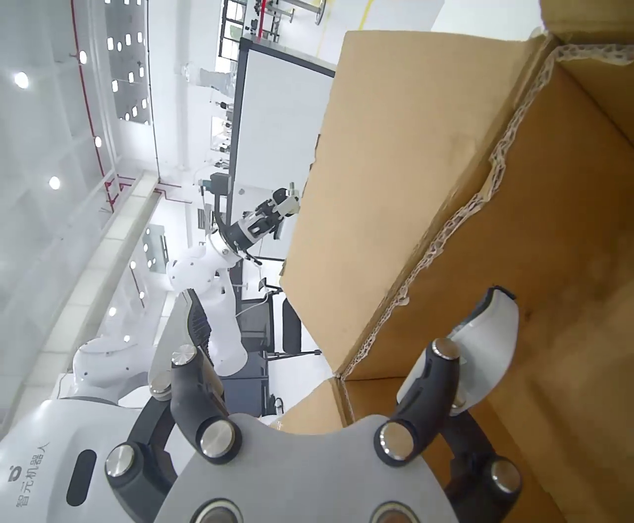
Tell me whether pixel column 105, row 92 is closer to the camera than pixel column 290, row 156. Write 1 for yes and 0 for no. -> 0
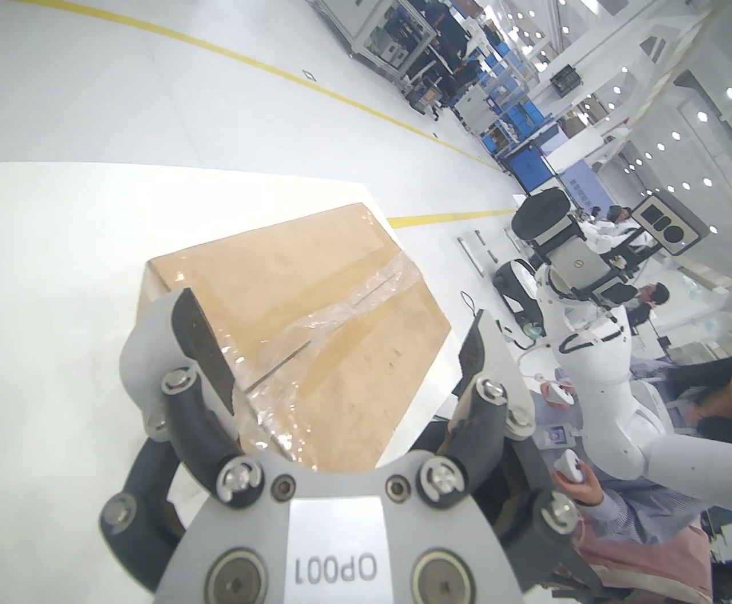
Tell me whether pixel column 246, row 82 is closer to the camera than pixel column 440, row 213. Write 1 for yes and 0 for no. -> 1
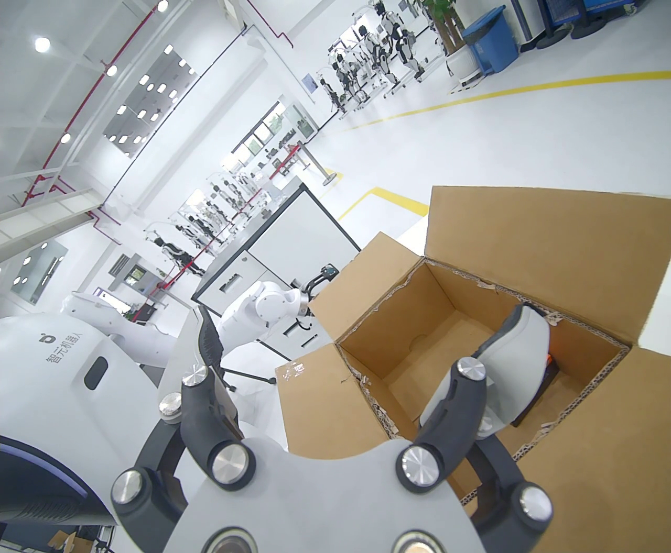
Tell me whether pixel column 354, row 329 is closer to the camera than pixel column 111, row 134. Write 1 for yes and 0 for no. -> 1
